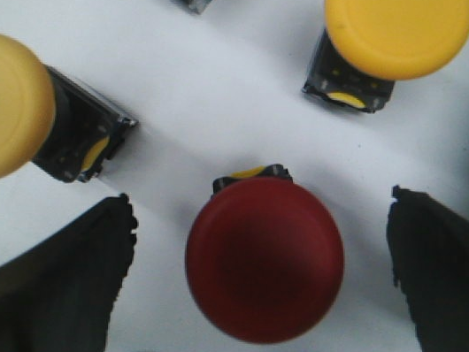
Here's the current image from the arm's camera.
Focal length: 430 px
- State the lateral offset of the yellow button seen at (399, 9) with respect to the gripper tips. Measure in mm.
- From here, 36 mm right.
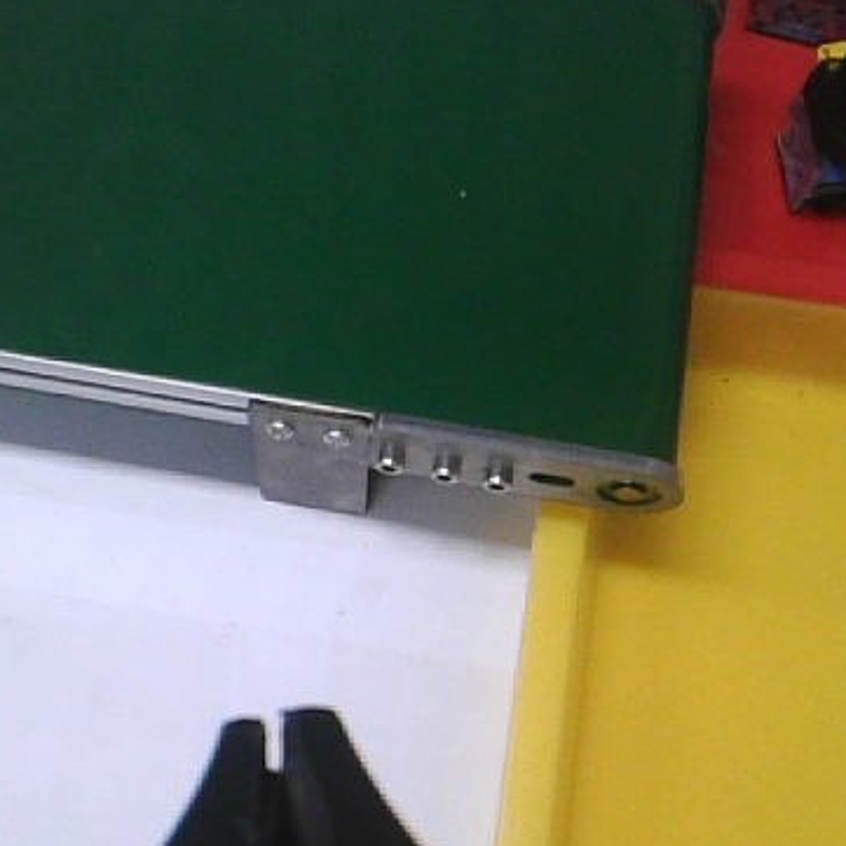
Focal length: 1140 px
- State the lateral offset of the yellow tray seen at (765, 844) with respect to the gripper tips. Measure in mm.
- From here, 132 mm right.
